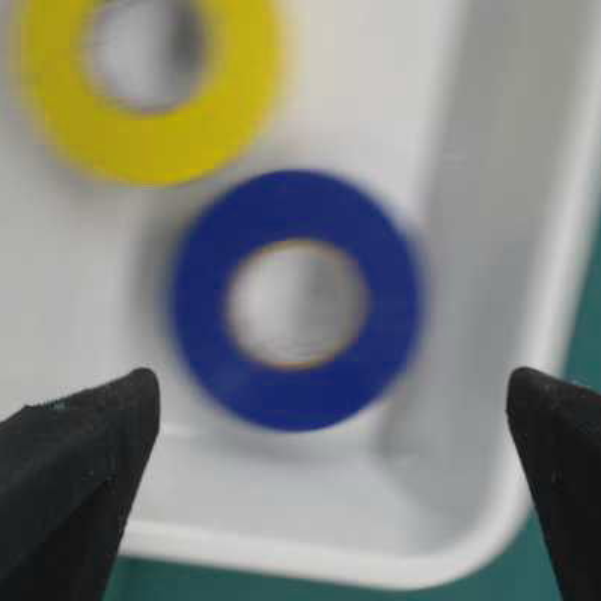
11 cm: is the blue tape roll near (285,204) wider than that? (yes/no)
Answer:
No.
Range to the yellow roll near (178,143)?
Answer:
The yellow roll near (178,143) sits about 26.4 cm away.
